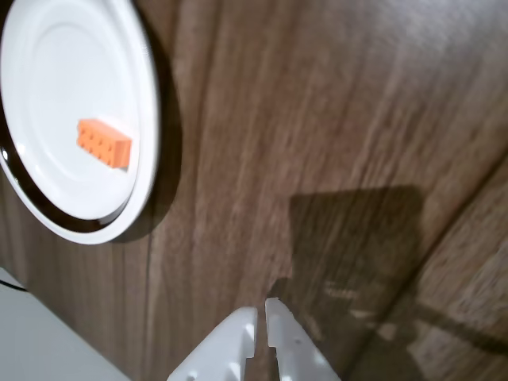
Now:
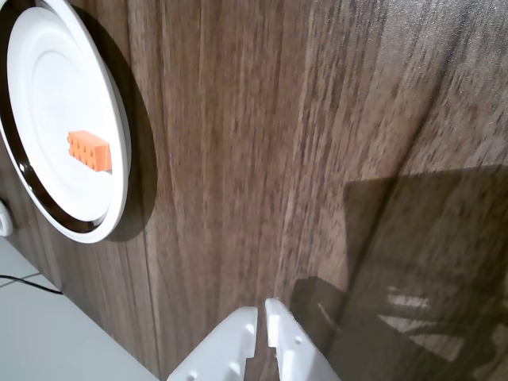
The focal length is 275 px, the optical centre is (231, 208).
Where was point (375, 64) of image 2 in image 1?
[459, 105]
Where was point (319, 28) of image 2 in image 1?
[406, 59]
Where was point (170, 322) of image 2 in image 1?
[165, 332]
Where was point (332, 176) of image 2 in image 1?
[392, 205]
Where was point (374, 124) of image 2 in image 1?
[447, 161]
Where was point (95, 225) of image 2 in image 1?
[99, 225]
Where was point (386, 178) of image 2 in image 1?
[449, 214]
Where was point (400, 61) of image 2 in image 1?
[484, 107]
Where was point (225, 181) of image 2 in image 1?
[264, 194]
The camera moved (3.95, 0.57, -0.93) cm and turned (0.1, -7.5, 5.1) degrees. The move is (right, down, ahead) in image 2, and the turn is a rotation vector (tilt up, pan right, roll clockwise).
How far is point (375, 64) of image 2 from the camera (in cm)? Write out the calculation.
Same point in image 1: (459, 105)
Lens distortion: small
Corrected for the turn = (459, 105) rotated by (-0.1, 7.5, -5.1) degrees = (515, 68)
Disparity in x = 515 - 375 = 140 px
Pixels from centre = 515 - 231 = 284 px
Depth = (focal length * move right - pixels from centre * move ahead) / disparity = (275 * 3.95 - 284 * (-0.93)) / 140 = (1086.25 - (-264.12)) / 140 = 1350.37 / 140 = 9.6 cm
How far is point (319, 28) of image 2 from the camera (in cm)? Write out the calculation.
Same point in image 1: (406, 59)
Lens distortion: small
Corrected for the turn = (406, 59) rotated by (-0.1, 7.5, -5.1) degrees = (445, 27)
Disparity in x = 445 - 319 = 126 px
Pixels from centre = 445 - 231 = 214 px
Depth = (focal length * move right - pixels from centre * move ahead) / disparity = (275 * 3.95 - 214 * (-0.93)) / 126 = (1086.25 - (-199.02)) / 126 = 1285.27 / 126 = 10.2 cm
